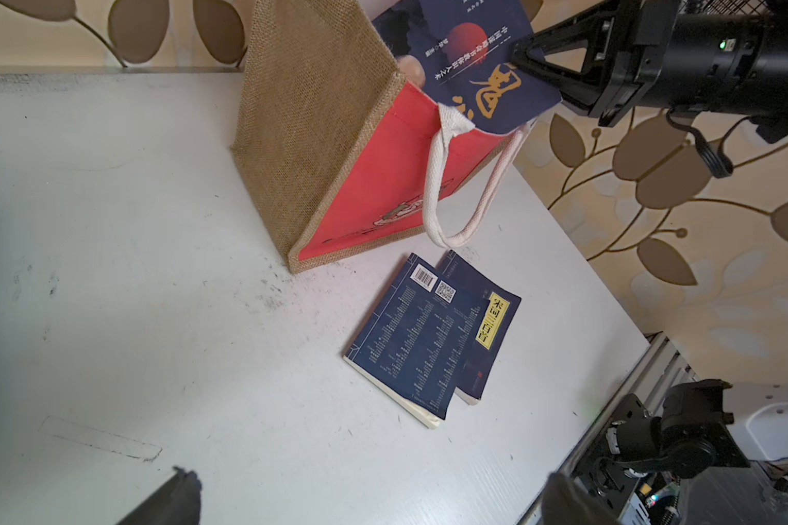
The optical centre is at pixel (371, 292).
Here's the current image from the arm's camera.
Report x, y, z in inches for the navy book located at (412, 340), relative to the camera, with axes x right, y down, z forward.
(2.0, 2.1, 16.6)
